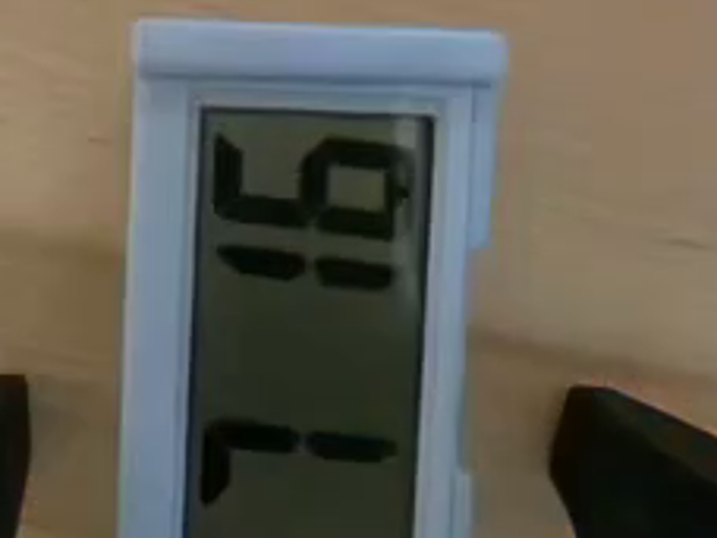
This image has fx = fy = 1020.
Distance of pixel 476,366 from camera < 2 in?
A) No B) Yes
A
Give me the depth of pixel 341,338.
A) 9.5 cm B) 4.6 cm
A
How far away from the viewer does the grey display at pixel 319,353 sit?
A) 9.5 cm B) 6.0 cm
A
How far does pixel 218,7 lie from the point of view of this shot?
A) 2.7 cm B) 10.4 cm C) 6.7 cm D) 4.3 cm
B
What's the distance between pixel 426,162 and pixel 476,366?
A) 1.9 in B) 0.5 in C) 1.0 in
C
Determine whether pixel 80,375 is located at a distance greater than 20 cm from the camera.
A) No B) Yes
A
